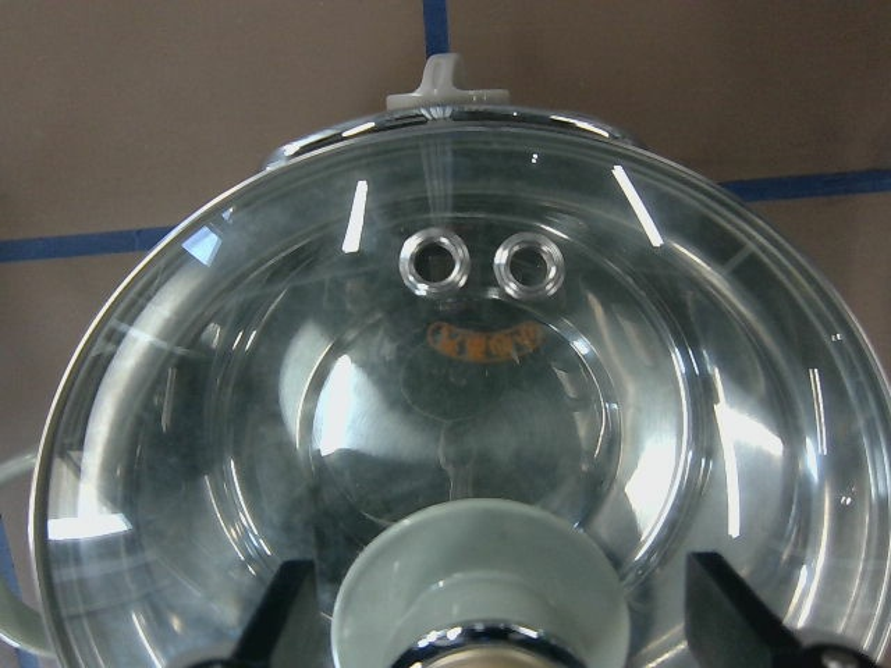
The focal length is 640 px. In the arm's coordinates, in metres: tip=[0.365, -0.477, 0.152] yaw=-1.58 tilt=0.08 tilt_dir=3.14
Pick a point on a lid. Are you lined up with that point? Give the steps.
Lid: at (397, 386)
Spot straight below the gripper: (497, 571)
Error right in the image ~ -0.032 m
Error up in the image ~ 0.022 m
Image right, in the arm's axes = (cos(yaw), sin(yaw)) = (cos(-1.58), sin(-1.58)) = (-0.009, -1.000)
Image up, in the arm's axes = (-sin(yaw), cos(yaw)) = (1.000, -0.009)
Move = error right * image right + error up * image up = -0.032 * (-0.009, -1.000) + 0.022 * (1.000, -0.009) = (0.022, 0.032) m
Goal = tip + move = (0.365, -0.477) + (0.022, 0.032) = (0.387, -0.445) m
Distance to move = sqrt(0.022**2 + 0.032**2) = 0.039 m
Lined up (within 0.02 m)? 0.039 >= 0.02, so no
